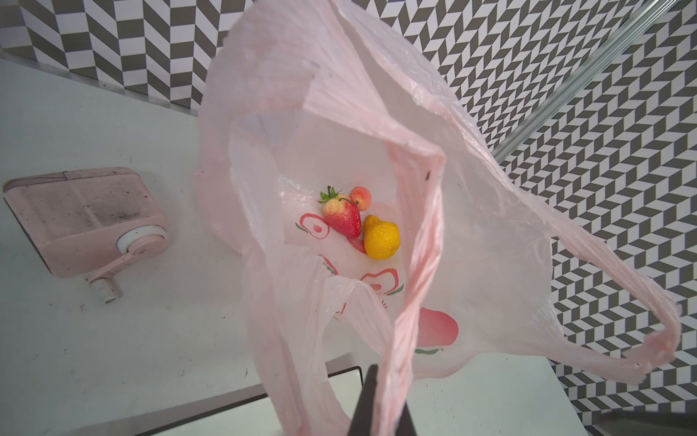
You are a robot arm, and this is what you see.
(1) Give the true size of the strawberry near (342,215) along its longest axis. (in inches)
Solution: 3.2 in.
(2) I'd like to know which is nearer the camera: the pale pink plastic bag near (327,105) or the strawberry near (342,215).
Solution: The pale pink plastic bag.
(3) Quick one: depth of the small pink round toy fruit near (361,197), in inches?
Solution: 16.8 in.
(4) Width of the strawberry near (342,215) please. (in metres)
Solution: 0.054 m.
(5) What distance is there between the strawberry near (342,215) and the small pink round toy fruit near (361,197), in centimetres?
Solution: 5.3 cm.
